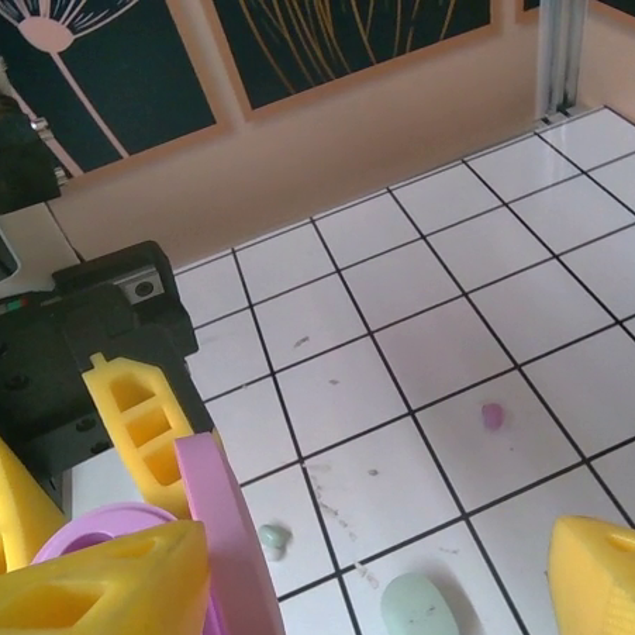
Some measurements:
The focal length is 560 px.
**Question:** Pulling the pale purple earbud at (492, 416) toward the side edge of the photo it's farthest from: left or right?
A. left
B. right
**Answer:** A

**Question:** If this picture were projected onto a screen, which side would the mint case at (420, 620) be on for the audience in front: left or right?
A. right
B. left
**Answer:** A

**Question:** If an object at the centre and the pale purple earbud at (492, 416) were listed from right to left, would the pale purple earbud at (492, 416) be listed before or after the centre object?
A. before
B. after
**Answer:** A

